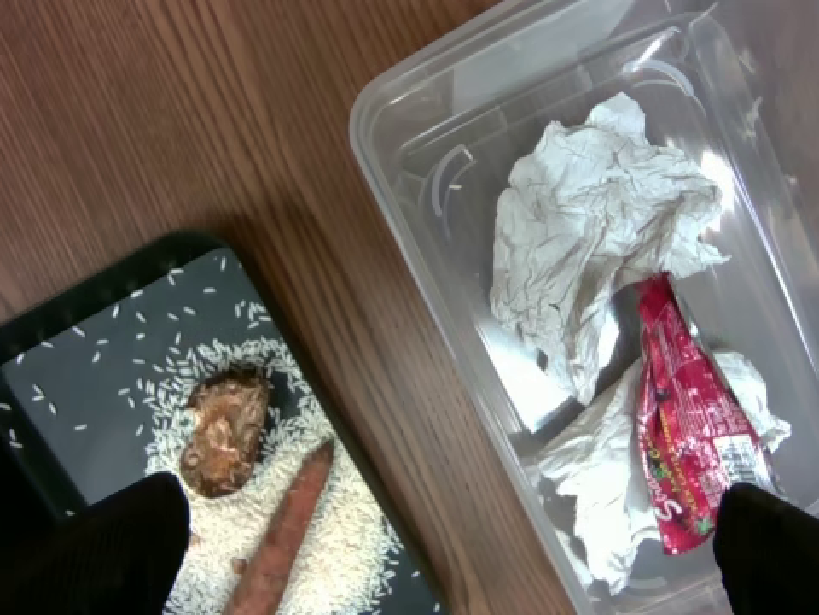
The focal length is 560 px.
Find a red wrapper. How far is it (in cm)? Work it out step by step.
Position in the image: (700, 446)
Endpoints: (637, 422), (734, 397)
Size in pixels = √((734 − 637)² + (422 − 397)²) = 100 px
Actual size ≈ 4.8 cm
Depth = focal length × actual size ÷ size in pixels = 560 × 4.8 ÷ 100 = 26.9 cm
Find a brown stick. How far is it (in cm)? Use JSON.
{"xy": [260, 590], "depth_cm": 28.7}
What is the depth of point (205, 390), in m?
0.286
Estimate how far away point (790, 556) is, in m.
0.075
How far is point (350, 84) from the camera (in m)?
0.286
